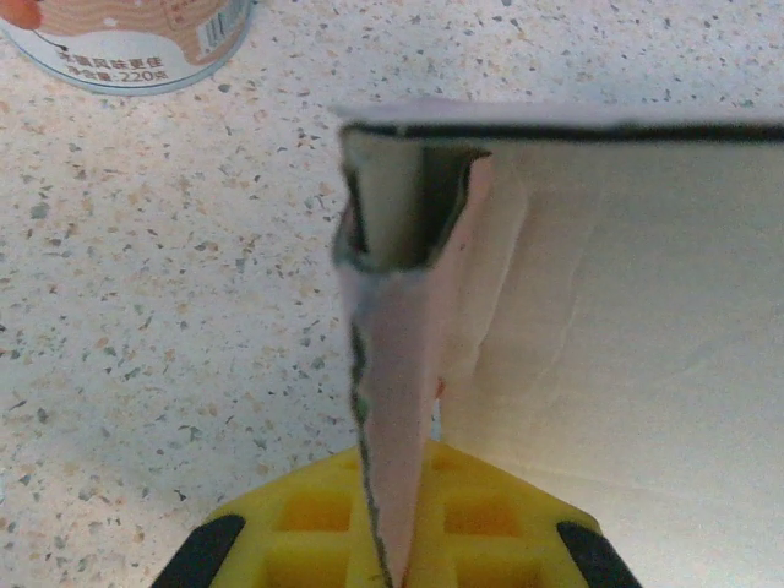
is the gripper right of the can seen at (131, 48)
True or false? True.
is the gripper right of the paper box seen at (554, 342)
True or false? False.
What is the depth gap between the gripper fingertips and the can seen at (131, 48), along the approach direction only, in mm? That'd be 70mm.
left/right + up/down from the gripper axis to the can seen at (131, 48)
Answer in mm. The in-plane displacement from the gripper axis to the can seen at (131, 48) amounts to 70mm left and 74mm up.
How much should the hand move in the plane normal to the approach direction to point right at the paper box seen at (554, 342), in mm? It's 31mm right and 20mm up in the gripper's frame.
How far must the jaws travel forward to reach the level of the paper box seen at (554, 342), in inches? 0.6in from the fingertips.
